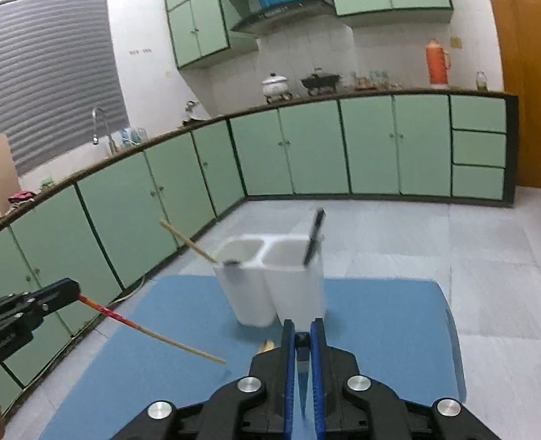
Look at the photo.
Pixel 231,418 lies at roughly 0.06 meters from the camera.
From the camera's viewpoint, the closer of pixel 463,184 and pixel 247,135 is pixel 463,184.
Pixel 298,342 lies at roughly 0.11 meters from the camera.
The actual distance between pixel 298,342 and pixel 463,184 is close to 2.01 meters.
From the viewpoint, pixel 235,187 is farther than pixel 123,227 by approximately 0.91 meters.
The camera depth at pixel 338,161 is 2.05 meters.
